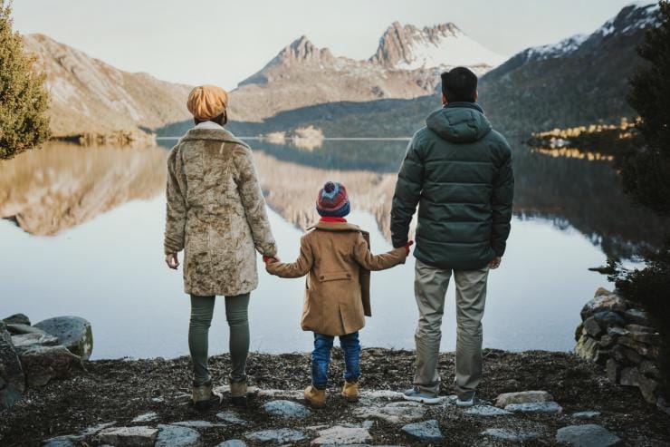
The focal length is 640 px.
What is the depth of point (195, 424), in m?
4.61
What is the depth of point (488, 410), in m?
4.99
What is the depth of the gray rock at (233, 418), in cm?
485.9
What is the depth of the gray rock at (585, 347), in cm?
722.7
